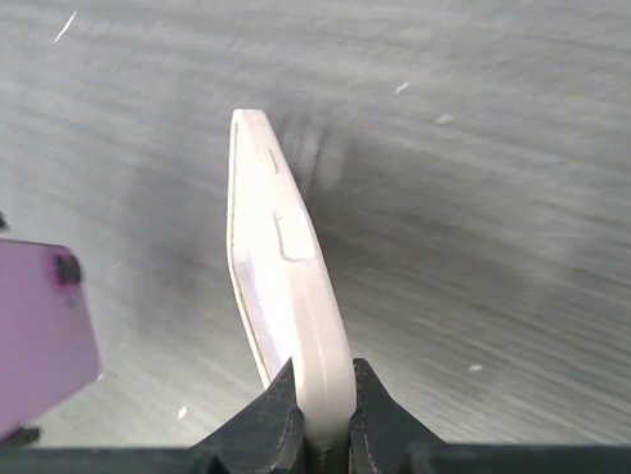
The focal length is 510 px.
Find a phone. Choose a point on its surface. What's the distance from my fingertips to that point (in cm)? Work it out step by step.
Where the fingertips would meet: at (329, 369), depth ≈ 14.9 cm
Phone: at (9, 341), depth ≈ 18.9 cm
Ahead = object depth − fingertip depth = 18.9 − 14.9 = 4.0 cm
Right of the fingertips ≈ -12.2 cm
Down from the fingertips ≈ -0.5 cm
Straight-line distance = √(ahead² + right² + down²) = √(4.0² + (-12.2)² + (-0.5)²) = 12.8 cm
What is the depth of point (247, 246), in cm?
22.5
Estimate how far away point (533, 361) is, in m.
0.17
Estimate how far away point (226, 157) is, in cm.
24.0
